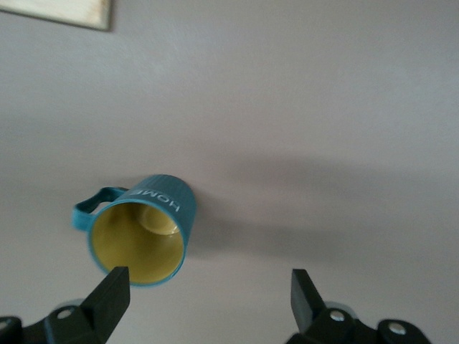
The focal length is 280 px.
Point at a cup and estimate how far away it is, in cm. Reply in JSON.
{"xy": [140, 231], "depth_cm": 31.9}
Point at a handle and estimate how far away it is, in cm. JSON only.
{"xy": [82, 216], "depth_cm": 24.7}
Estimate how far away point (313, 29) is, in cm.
27.6
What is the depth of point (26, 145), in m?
0.305
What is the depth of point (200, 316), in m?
0.360
